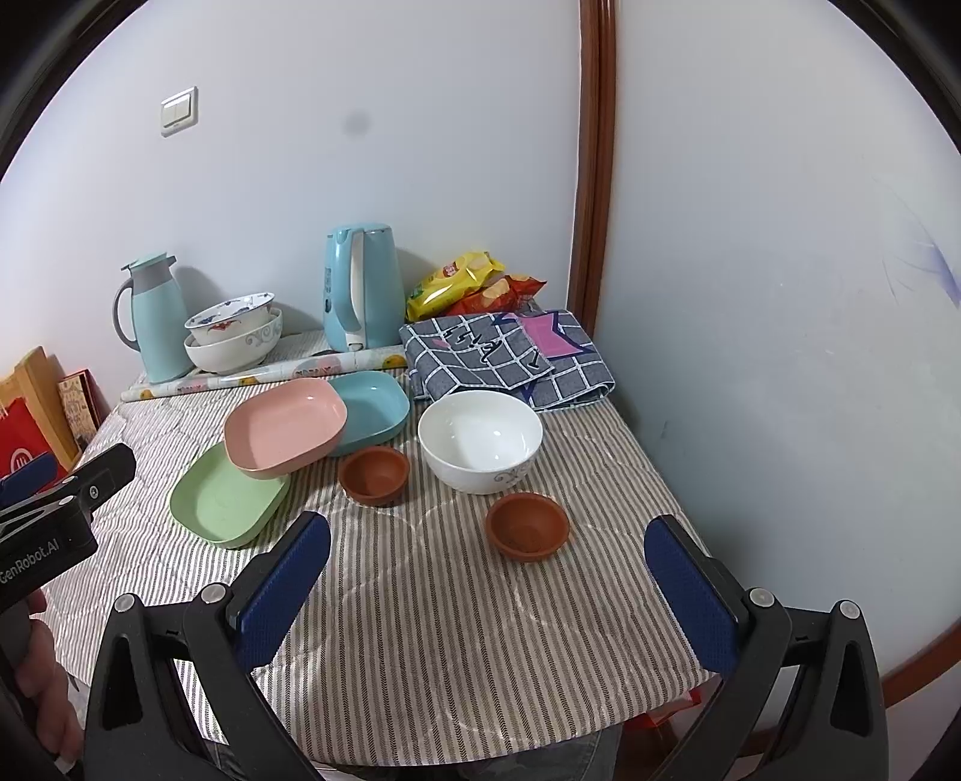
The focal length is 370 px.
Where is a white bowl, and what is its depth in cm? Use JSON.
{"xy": [478, 437], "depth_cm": 40.3}
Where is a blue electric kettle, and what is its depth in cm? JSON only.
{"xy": [361, 275], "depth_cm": 50.5}
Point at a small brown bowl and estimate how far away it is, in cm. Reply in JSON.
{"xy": [372, 476], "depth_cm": 36.8}
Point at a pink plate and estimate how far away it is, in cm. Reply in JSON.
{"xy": [292, 424], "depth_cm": 38.6}
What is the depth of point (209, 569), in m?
0.260
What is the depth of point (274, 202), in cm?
52.0
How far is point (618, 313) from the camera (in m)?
0.659
